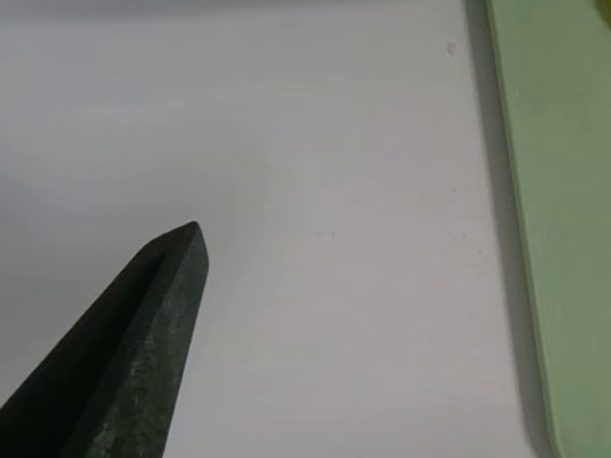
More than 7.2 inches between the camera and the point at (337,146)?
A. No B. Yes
B. Yes

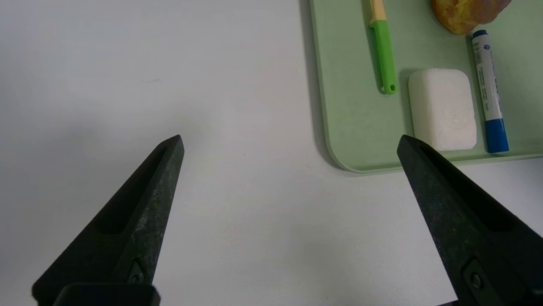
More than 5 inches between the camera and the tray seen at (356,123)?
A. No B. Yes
B. Yes

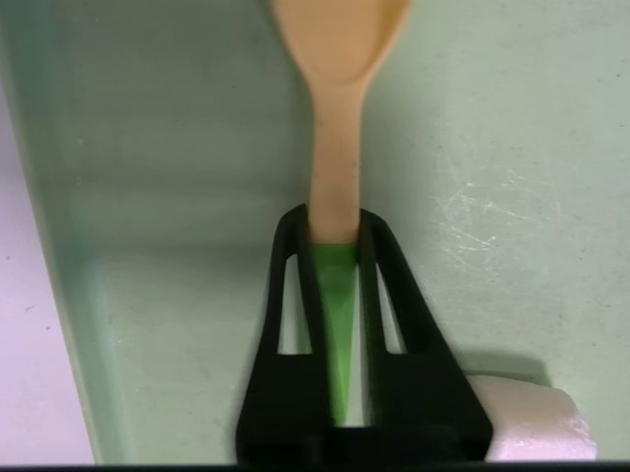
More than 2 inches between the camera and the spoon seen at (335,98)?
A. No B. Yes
B. Yes

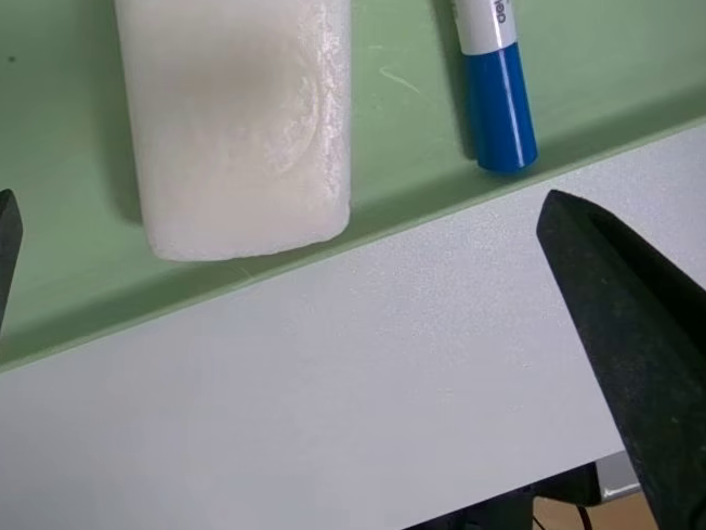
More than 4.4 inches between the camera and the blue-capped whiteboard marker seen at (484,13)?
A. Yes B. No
A. Yes

